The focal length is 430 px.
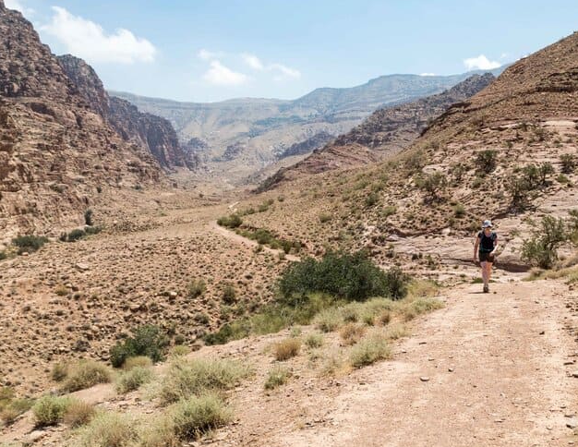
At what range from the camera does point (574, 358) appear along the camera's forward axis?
6017 millimetres

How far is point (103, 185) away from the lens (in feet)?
221

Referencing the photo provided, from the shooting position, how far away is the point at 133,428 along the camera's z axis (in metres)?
6.08

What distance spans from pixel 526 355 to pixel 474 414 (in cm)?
202

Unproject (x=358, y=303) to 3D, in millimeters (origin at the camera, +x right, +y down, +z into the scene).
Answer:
(2005, 2288, 12496)

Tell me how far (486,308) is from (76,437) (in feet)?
27.5

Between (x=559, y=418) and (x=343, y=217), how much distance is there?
22.4 metres

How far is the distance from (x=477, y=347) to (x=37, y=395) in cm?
1282

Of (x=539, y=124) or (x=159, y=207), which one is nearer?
(x=539, y=124)

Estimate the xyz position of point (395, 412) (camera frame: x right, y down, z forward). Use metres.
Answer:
(1.31, 2.33, 5.43)

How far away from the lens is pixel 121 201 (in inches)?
2536

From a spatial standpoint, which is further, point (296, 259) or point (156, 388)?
point (296, 259)

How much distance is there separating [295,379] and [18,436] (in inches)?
201

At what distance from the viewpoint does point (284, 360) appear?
28.4 ft

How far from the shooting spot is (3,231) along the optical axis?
33346mm

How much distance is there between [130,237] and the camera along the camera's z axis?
110 feet

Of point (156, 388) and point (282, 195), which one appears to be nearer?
point (156, 388)

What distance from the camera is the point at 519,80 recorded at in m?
36.7

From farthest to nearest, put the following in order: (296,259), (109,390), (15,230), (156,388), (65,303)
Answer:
(15,230)
(296,259)
(65,303)
(109,390)
(156,388)

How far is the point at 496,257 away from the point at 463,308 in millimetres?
7141

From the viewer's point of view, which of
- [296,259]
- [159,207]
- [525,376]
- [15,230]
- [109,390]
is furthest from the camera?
[159,207]

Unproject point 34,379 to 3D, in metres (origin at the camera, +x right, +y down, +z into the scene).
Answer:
(-8.53, 5.19, 14.40)

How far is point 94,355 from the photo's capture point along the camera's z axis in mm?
15593
